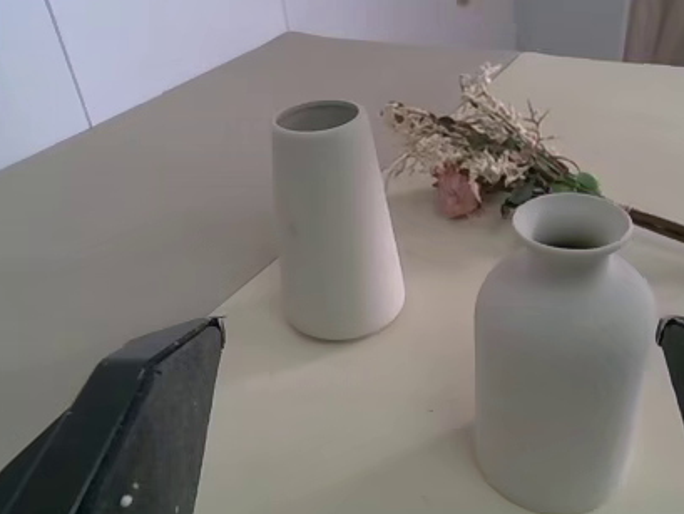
For the spot at (308, 297) and the vases seen at (561, 350), how much farther from the camera is the first? Round it.
by 6 inches
